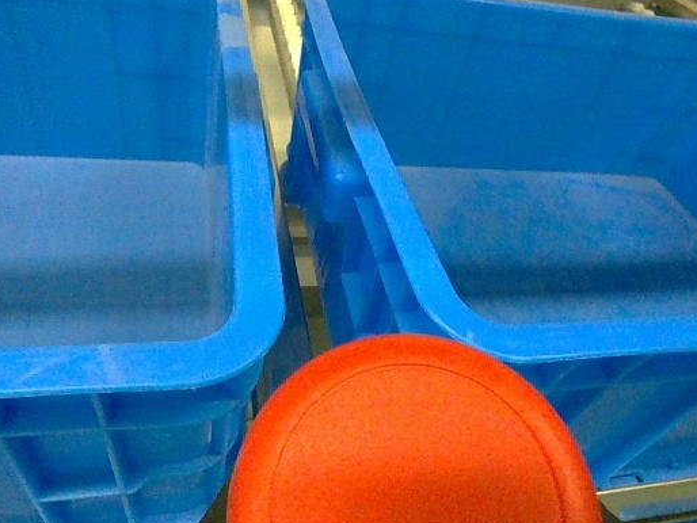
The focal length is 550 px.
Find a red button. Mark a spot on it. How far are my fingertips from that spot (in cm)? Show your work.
Where the fingertips would meet: at (381, 398), depth ≈ 10.0 cm
Red button: at (416, 469), depth ≈ 6.3 cm
Ahead = object depth − fingertip depth = 6.3 − 10.0 = -3.7 cm
Right of the fingertips ≈ 0.1 cm
Down from the fingertips ≈ 0.0 cm
Distance = √(ahead² + right² + down²) = √((-3.7)² + 0.1² + 0.0²) = 3.7 cm
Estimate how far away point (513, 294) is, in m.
0.44
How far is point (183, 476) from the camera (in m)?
0.19
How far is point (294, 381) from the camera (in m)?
0.06
